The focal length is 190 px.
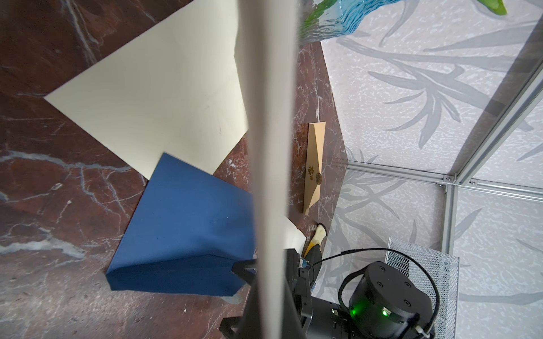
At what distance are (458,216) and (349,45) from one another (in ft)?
2.253

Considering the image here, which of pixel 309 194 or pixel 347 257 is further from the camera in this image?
pixel 347 257

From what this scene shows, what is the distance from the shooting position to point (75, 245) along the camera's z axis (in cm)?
14.5

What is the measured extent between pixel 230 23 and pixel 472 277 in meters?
0.927

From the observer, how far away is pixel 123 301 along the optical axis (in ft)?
0.587

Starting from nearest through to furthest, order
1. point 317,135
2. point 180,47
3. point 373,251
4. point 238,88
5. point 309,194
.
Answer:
point 180,47, point 238,88, point 309,194, point 317,135, point 373,251

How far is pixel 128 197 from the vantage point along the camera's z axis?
0.554 feet

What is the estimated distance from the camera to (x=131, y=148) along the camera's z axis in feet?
0.541

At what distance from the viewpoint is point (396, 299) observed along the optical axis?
0.648 ft

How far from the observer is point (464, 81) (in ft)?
1.413

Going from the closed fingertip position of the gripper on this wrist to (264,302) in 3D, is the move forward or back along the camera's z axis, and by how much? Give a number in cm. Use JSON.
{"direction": "back", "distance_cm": 2.4}

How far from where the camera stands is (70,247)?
0.468 feet

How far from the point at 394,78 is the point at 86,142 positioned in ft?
1.991

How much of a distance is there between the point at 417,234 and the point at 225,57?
0.850 meters

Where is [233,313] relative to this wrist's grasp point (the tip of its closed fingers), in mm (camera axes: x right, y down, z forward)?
(-63, 179, 227)

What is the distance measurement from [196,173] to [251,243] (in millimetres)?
171

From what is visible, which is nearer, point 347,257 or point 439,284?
point 439,284

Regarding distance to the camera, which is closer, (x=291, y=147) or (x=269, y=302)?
(x=269, y=302)

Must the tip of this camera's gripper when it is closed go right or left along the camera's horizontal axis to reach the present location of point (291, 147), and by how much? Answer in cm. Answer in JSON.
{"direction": "right", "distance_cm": 4.5}

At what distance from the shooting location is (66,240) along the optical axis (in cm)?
14.0

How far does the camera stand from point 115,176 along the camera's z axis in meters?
0.159

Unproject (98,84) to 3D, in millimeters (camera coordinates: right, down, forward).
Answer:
(-127, -59, 141)

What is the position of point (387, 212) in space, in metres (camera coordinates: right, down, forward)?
(0.481, 0.170, 0.781)

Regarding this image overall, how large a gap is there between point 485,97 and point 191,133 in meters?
0.644

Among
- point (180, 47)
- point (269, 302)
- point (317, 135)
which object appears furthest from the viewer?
point (317, 135)

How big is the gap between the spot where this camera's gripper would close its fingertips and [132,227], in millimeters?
150

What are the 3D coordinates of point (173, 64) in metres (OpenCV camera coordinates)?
(-0.092, -0.093, 0.181)
